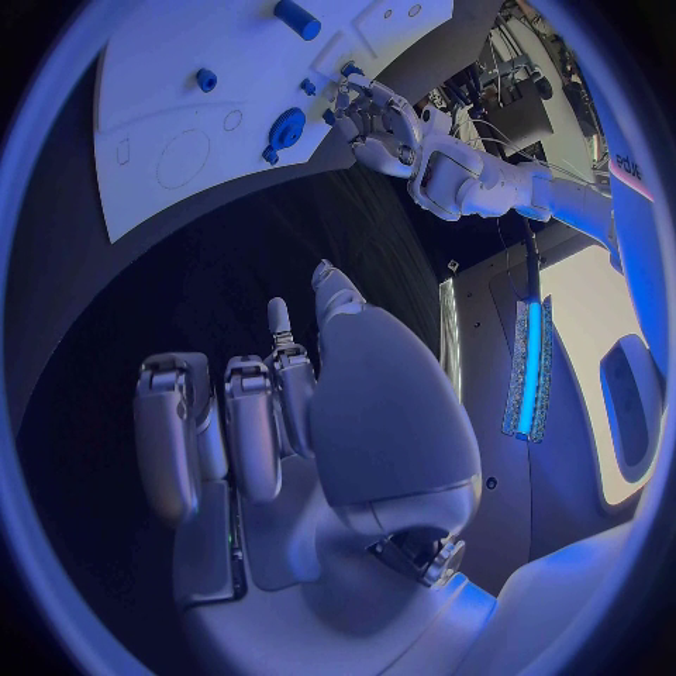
If I drew a straight line from the spot at pixel (304, 151) to the spot at pixel (221, 161), how long would it be? Measure in mm. 211mm or so.
Can you tell me which is farther away, the spot at pixel (231, 151) or the spot at pixel (275, 141)? Farther: the spot at pixel (275, 141)
Based on this photo, what's the distance between the spot at pixel (195, 218) and the spot at pixel (231, 151)? Measure in mm. ~115mm
Camera-wise, the spot at pixel (289, 127) or the spot at pixel (195, 218), which is closer? That's the spot at pixel (289, 127).
From where this photo was taken, how far away is the spot at pixel (221, 161)? Measure in mm. It's roughly 178mm from the lens.
how about the spot at pixel (304, 151), is it farther than 150mm from the camera
Reply YES or NO. YES
Tell me if the spot at pixel (249, 190) is nearer to the camera than 100mm. Reply YES or NO. NO
